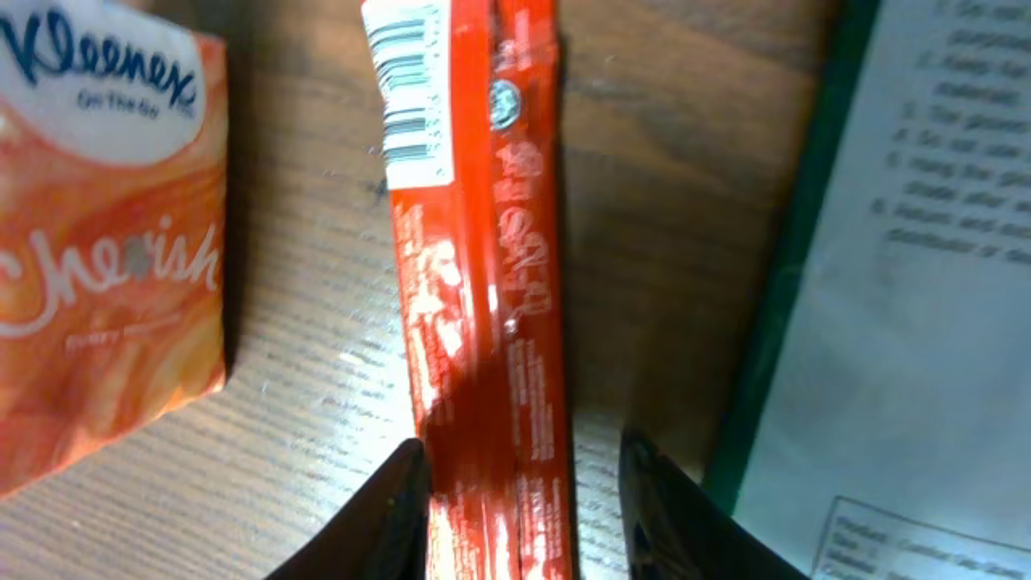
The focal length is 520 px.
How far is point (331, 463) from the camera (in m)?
0.116
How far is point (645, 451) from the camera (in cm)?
8.2
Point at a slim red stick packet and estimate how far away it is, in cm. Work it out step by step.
Pixel: (463, 50)
Endpoints: (402, 291), (558, 286)
Size in the image = √((558 - 402)² + (291 - 286)²) = 156 px
Actual size ≈ 2.8 cm
Distance = focal length × actual size / size in the image = 520 × 2.8 / 156 = 9.3 cm
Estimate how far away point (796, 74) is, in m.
0.084
